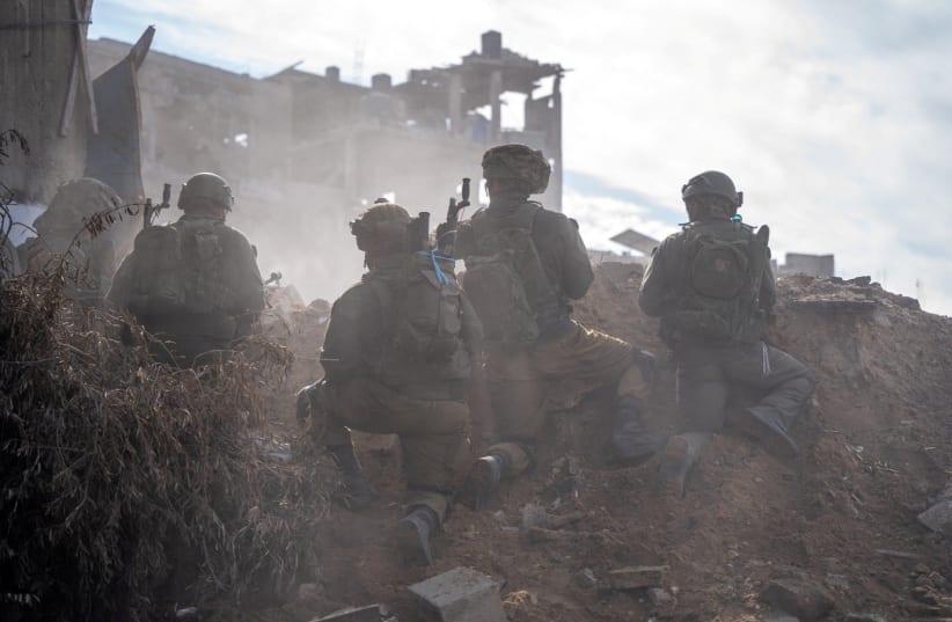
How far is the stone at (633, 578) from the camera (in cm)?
419.5
